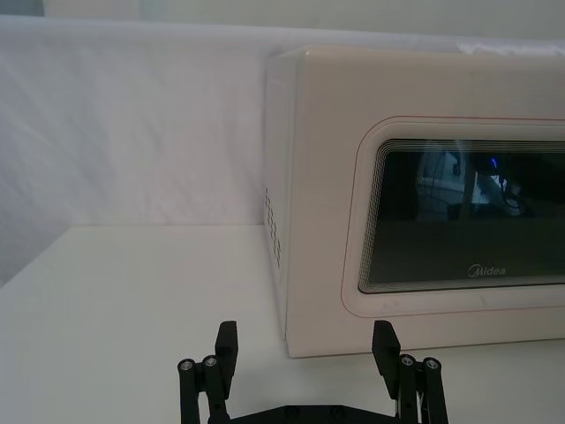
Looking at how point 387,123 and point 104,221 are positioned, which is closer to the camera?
point 387,123

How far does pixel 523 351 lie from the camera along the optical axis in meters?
0.323

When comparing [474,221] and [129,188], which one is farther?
[129,188]

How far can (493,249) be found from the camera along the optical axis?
0.282m

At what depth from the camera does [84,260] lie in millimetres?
462

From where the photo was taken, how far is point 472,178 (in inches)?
9.95

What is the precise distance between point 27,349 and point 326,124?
33.4cm

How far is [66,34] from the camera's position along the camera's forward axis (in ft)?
1.470

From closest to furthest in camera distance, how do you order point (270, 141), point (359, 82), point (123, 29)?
point (359, 82), point (270, 141), point (123, 29)

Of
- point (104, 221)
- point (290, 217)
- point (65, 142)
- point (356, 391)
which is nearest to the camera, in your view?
point (290, 217)

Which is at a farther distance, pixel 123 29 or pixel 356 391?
pixel 123 29

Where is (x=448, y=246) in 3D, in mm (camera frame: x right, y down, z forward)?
(129, 27, 276)

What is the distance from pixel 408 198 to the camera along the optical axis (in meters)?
0.252

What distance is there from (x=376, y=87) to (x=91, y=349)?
33.1 centimetres

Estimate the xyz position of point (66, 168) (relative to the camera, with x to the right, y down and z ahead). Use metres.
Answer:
(-0.326, -0.065, 0.517)

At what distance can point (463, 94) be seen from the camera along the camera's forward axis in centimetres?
21.8

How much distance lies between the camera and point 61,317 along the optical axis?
1.177 ft

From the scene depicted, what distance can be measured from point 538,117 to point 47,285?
50.3cm

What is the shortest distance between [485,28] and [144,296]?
2.281 ft

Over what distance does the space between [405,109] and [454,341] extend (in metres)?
0.218

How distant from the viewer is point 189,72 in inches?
18.97

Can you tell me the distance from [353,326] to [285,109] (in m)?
0.183

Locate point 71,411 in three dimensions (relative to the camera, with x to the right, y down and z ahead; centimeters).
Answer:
(-16.5, 15.3, 26.7)
